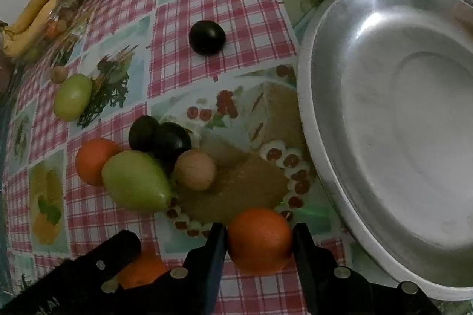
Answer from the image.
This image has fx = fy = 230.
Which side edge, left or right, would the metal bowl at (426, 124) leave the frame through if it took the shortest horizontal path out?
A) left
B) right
B) right
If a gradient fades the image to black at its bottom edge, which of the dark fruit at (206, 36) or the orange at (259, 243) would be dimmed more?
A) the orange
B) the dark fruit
A) the orange
